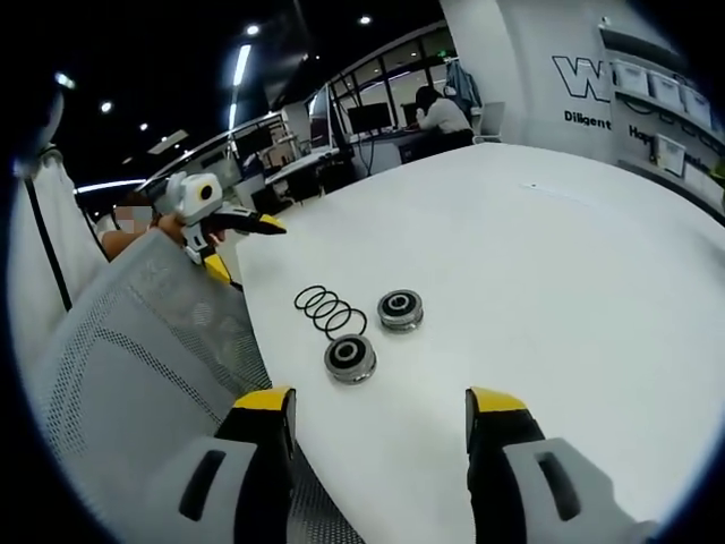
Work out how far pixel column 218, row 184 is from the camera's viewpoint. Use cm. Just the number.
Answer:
29.5
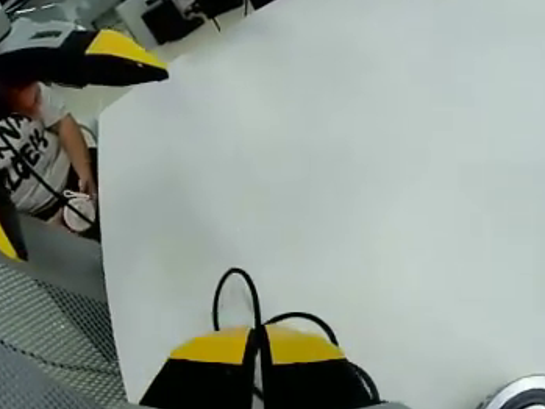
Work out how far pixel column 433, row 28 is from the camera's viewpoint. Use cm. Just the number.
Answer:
24.8
